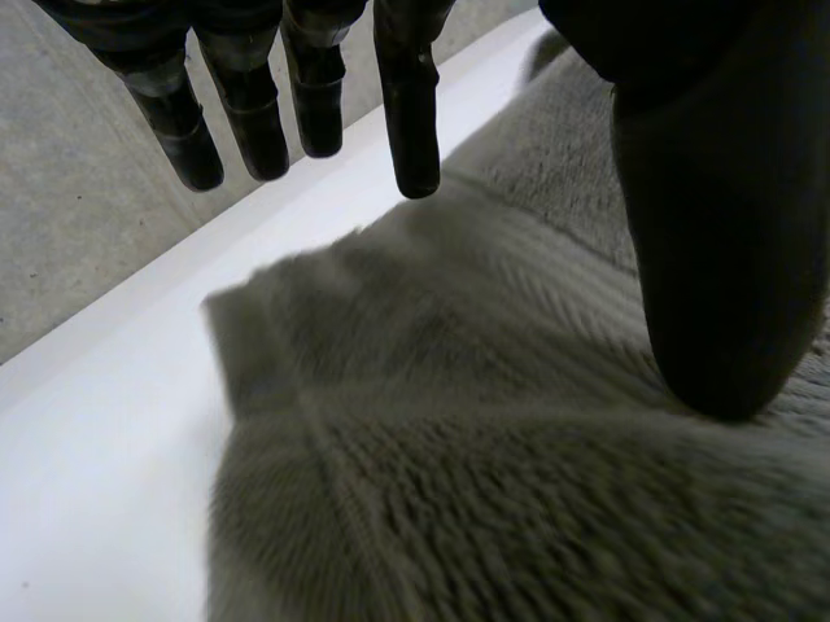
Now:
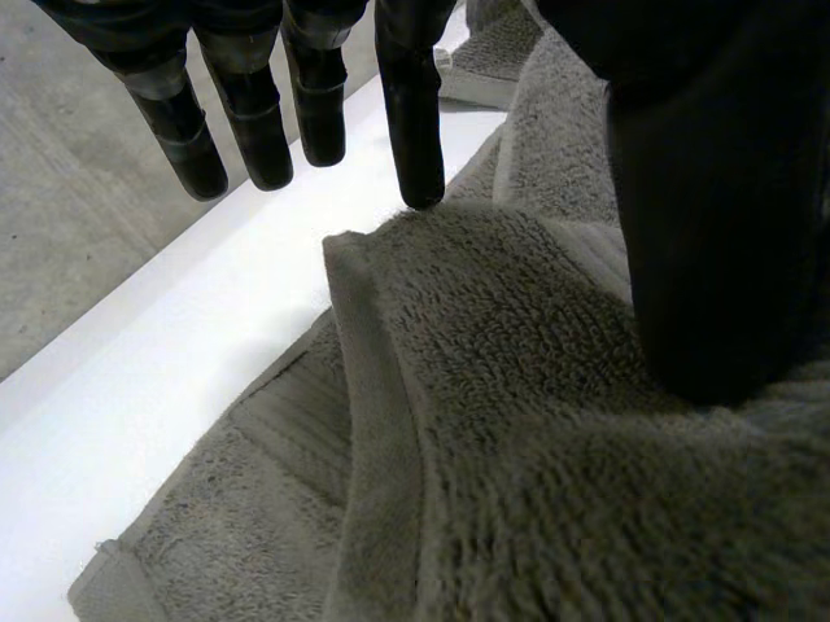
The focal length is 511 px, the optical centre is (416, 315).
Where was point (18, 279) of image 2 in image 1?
[79, 236]
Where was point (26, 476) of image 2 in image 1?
[84, 405]
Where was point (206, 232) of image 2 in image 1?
[250, 210]
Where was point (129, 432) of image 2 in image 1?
[178, 375]
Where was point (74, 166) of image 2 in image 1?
[137, 138]
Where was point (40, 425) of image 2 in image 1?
[95, 365]
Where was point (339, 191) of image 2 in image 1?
[377, 181]
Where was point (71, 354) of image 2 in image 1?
[122, 308]
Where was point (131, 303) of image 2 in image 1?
[178, 268]
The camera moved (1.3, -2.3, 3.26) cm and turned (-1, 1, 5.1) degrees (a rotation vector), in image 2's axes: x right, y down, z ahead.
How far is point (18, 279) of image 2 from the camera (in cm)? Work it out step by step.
In image 1: (79, 236)
Lens distortion: small
With the camera's turn undone = (79, 236) rotated by (1, -1, -5.1) degrees = (59, 257)
Parallax in x = 59 - 18 = 41 px
Pixels from centre = 59 - 416 = -357 px
Depth = (focal length * move right - pixels from centre * move ahead) / parallax = (511 * 1.3 - (-357) * 3.26) / 41 = (664.3 - (-1163.82)) / 41 = 1828.12 / 41 = 44.6 cm
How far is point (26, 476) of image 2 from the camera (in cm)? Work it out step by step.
In image 1: (84, 405)
Lens distortion: small
With the camera's turn undone = (84, 405) rotated by (1, -1, -5.1) degrees = (81, 427)
Parallax in x = 81 - 26 = 55 px
Pixels from centre = 81 - 416 = -335 px
Depth = (focal length * move right - pixels from centre * move ahead) / parallax = (511 * 1.3 - (-335) * 3.26) / 55 = (664.3 - (-1092.1)) / 55 = 1756.4 / 55 = 31.9 cm
